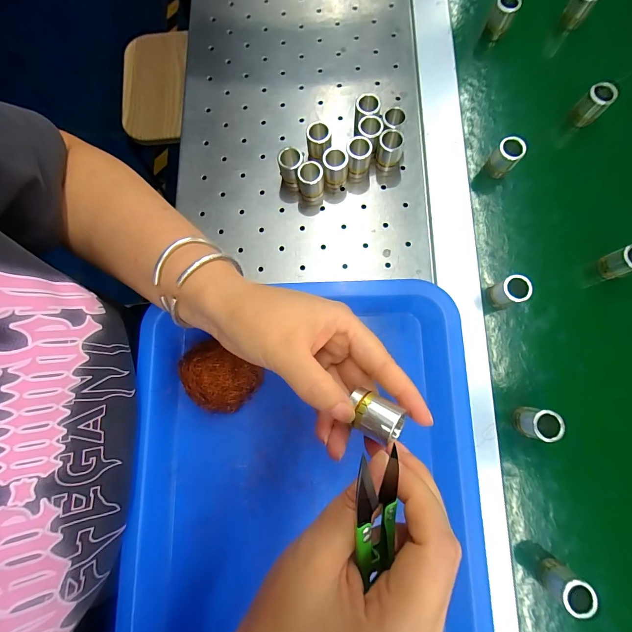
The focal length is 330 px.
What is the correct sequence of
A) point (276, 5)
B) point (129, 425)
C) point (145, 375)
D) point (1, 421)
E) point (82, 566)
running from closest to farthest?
point (1, 421)
point (82, 566)
point (129, 425)
point (145, 375)
point (276, 5)

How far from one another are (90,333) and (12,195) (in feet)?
0.311

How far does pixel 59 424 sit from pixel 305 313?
0.530 feet

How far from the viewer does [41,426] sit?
0.612 feet

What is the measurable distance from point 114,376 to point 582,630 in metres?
0.392

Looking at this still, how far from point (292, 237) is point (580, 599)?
35.0 cm

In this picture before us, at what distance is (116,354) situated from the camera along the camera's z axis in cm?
23.1

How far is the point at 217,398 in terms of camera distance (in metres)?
0.265

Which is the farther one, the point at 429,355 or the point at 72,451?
the point at 429,355

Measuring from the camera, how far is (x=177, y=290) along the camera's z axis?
0.215 meters

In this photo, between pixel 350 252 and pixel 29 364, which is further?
pixel 350 252

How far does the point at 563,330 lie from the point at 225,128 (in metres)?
0.376

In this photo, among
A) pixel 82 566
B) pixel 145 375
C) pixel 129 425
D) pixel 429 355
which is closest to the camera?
pixel 82 566

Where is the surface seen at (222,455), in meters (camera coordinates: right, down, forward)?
(-0.076, 0.114, 0.267)

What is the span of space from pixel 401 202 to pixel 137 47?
0.716 m

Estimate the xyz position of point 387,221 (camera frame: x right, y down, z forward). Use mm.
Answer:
(67, -88, 306)

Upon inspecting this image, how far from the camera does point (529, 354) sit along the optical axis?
0.940ft

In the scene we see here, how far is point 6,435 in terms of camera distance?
17.3 cm

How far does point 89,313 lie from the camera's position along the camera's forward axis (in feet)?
0.716

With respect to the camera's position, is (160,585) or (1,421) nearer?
(1,421)

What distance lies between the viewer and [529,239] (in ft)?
0.998

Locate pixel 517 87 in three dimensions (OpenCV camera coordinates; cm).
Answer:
(20.9, -23.7, 33.8)

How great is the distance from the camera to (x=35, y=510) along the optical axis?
183mm
